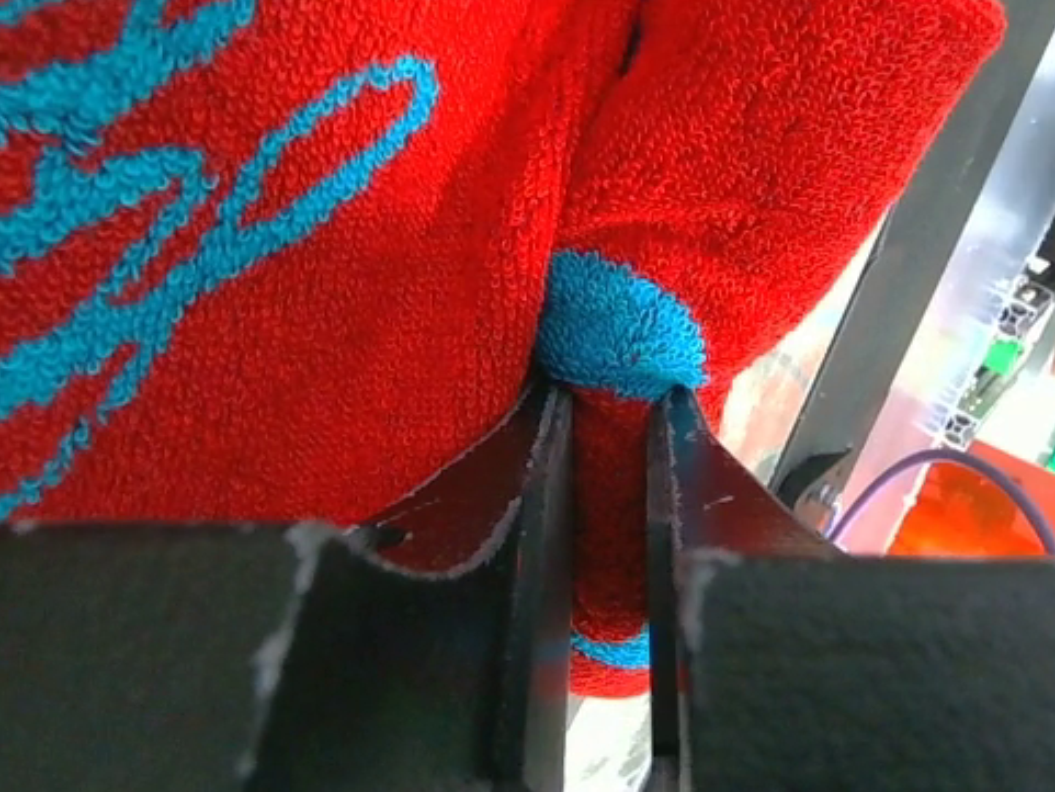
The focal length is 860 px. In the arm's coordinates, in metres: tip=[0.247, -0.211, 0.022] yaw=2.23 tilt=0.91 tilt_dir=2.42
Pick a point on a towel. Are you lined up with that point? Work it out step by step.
Towel: at (286, 119)
Where the gripper would land if lowered vertically: (570, 349)
Offset right in the picture ≈ -0.040 m
Offset up in the picture ≈ 0.068 m
Picture right, in the arm's axes = (cos(yaw), sin(yaw)) = (cos(2.23), sin(2.23)) = (-0.612, 0.790)
Picture up, in the arm's axes = (-sin(yaw), cos(yaw)) = (-0.790, -0.612)
Move = offset right × picture right + offset up × picture up = -0.040 × (-0.612, 0.790) + 0.068 × (-0.790, -0.612) = (-0.029, -0.073) m
Target = tip + move = (0.247, -0.211) + (-0.029, -0.073) = (0.218, -0.284) m
Length of the move = √((-0.029)² + (-0.073)²) = 0.079 m
Lined up (within 0.02 m)? 0.079 ≥ 0.02, so no
